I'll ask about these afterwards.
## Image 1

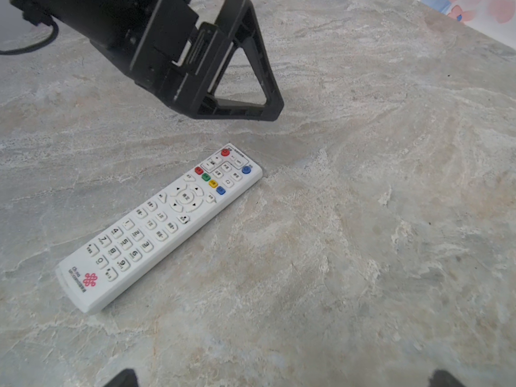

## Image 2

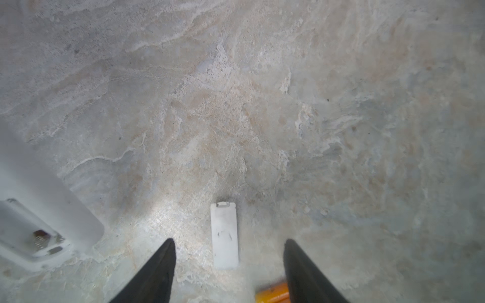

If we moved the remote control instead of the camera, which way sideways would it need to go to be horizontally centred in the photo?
right
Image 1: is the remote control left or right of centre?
left
